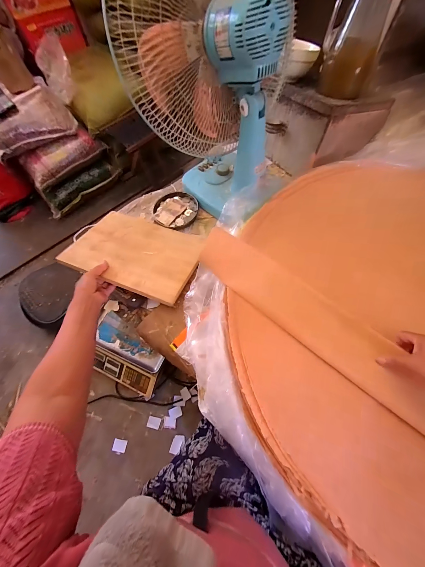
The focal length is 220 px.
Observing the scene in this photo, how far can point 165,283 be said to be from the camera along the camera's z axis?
0.53 meters

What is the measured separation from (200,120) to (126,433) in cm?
102.5

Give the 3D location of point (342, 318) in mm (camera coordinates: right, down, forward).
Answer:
(250, 67, 428)

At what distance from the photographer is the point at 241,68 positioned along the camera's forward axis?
15.65 inches

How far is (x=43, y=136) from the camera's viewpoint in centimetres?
109.0

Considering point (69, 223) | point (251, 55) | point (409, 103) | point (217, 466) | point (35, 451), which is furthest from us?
point (69, 223)

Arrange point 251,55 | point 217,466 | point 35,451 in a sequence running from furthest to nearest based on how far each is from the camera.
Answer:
point 217,466
point 251,55
point 35,451

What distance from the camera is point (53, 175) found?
115.9 cm

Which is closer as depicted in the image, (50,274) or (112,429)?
(112,429)

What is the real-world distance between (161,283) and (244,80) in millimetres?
432

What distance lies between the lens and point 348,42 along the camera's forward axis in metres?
0.55

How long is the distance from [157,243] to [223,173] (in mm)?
296

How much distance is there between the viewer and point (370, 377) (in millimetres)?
404

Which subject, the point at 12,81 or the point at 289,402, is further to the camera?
the point at 12,81

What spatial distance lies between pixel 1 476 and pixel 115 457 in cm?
76.0

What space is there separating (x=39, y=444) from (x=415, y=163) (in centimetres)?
99.5

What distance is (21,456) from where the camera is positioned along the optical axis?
0.20 m

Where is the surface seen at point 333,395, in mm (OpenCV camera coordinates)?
(219, 203, 403)

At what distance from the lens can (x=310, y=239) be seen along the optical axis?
0.61 meters

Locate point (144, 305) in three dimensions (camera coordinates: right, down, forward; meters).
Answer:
(-0.168, 0.056, 0.553)

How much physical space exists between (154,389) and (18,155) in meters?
1.28

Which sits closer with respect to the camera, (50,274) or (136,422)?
(136,422)

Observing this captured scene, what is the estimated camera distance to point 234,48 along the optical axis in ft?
1.24
